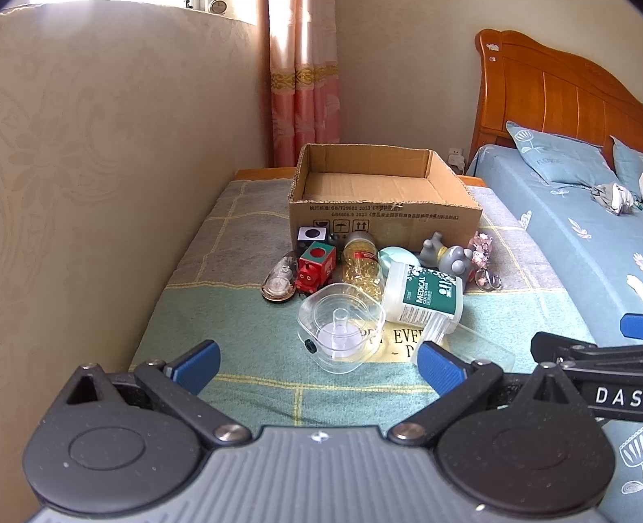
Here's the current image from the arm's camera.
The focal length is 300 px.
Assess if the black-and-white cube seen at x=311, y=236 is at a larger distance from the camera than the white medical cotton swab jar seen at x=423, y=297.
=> Yes
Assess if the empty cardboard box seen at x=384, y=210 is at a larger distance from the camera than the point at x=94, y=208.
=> Yes
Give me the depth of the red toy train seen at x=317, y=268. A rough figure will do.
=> 32 centimeters
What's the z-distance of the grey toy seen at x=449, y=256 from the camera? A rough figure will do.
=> 34 centimeters
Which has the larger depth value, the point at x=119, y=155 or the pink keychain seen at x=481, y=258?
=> The pink keychain seen at x=481, y=258
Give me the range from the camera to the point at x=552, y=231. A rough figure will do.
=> 73 centimeters
